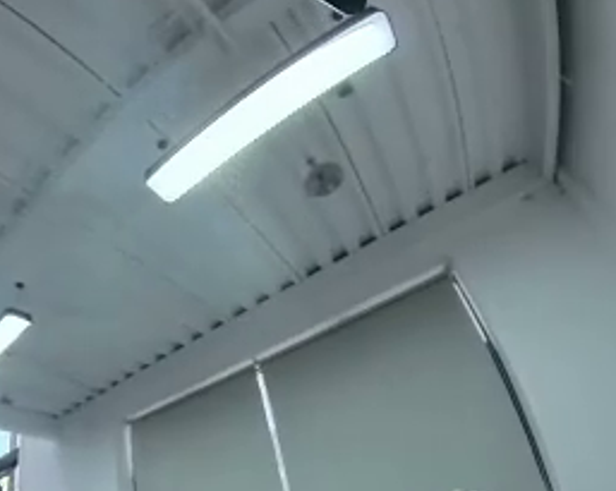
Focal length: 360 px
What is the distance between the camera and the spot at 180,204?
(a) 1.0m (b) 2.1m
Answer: (b)
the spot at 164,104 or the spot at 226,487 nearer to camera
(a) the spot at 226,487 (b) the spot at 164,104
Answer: (b)
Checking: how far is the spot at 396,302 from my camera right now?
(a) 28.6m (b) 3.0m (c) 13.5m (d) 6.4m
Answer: (b)
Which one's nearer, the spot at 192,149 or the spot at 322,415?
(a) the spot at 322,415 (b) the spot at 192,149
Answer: (b)
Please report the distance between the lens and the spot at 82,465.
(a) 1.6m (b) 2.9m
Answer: (b)
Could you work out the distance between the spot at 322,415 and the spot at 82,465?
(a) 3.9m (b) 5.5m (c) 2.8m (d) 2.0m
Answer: (c)
